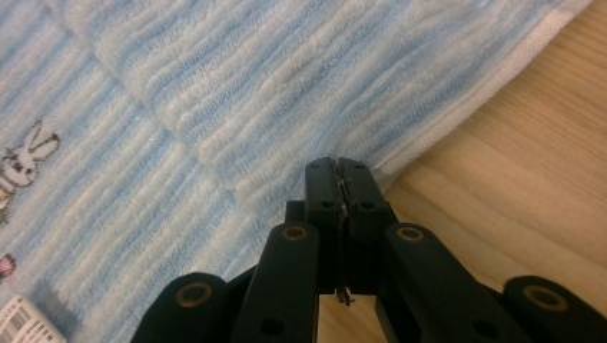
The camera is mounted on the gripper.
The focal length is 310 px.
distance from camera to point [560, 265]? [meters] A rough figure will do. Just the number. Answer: 0.10
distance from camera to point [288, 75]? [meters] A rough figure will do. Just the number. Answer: 0.12
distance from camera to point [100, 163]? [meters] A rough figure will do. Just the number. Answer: 0.14
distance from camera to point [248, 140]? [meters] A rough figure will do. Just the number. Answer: 0.11
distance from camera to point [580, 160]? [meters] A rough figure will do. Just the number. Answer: 0.11
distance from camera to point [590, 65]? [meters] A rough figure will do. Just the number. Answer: 0.11
